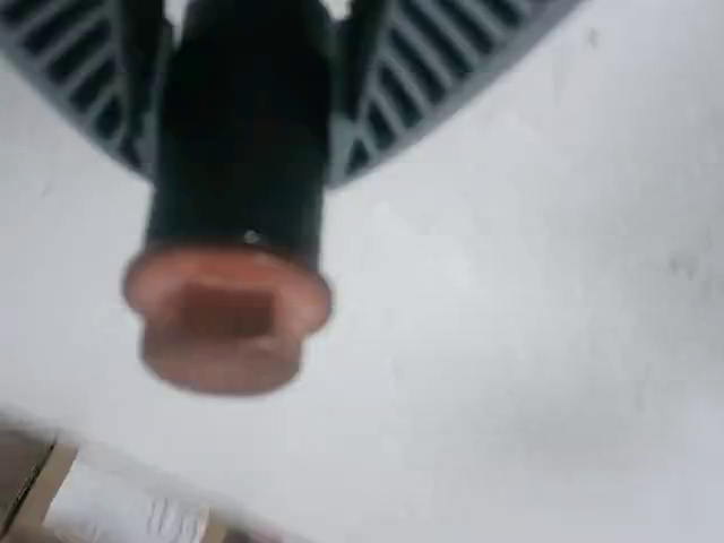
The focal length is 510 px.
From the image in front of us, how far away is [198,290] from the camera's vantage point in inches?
3.72

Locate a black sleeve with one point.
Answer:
[241, 126]

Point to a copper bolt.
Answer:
(225, 324)

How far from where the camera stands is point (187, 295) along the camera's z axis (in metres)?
0.095
